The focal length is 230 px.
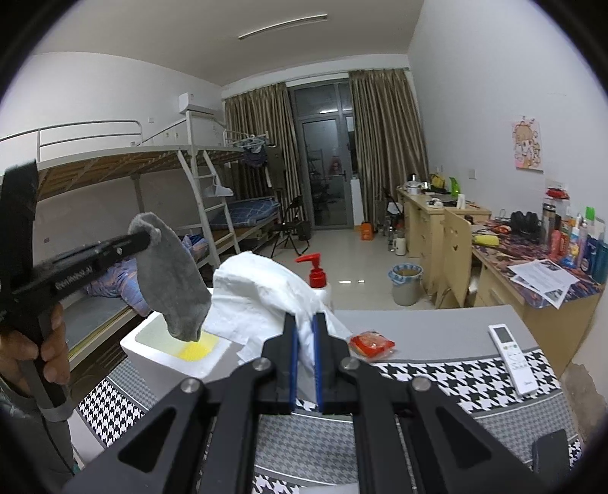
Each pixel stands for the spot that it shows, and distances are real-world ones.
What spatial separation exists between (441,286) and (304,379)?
154.5 centimetres

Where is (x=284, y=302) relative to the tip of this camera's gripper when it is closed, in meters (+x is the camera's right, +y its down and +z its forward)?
(-0.012, -0.013, -0.003)

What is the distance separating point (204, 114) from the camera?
3091mm

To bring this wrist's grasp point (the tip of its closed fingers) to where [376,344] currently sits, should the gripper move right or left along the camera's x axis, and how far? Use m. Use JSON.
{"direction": "right", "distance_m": 0.129}

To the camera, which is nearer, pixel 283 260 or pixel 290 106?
pixel 283 260

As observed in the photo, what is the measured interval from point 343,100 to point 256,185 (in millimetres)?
2160

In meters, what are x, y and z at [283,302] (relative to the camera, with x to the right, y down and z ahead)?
(-0.011, 0.024, 0.127)

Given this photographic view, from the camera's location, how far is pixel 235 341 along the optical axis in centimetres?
13.4

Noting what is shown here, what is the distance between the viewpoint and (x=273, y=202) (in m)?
3.690

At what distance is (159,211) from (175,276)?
9.295ft

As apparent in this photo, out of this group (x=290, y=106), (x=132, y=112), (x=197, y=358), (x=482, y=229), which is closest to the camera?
(x=197, y=358)

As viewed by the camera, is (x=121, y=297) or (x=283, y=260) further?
(x=283, y=260)

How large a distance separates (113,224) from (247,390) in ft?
8.828

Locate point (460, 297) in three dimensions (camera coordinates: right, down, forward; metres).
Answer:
(0.759, 0.186, 0.932)

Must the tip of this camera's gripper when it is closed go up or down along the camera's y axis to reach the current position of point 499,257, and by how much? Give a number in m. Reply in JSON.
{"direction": "up", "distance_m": 0.042}

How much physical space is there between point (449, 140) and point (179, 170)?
137.13 inches

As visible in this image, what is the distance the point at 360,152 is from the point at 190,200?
8.856 ft

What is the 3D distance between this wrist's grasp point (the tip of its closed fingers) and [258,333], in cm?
2.9

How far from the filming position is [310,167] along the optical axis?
3.831 m

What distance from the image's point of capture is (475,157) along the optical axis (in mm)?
1489

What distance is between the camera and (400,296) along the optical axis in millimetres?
1711

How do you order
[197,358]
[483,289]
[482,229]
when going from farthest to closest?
[482,229], [483,289], [197,358]

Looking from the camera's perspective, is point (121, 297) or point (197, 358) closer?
point (197, 358)

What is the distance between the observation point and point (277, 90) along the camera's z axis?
3224mm

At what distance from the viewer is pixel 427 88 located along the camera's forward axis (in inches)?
86.00

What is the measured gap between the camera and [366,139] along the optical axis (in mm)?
3238

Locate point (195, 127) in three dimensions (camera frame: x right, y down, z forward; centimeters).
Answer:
(-171.9, -209.1, 297.6)
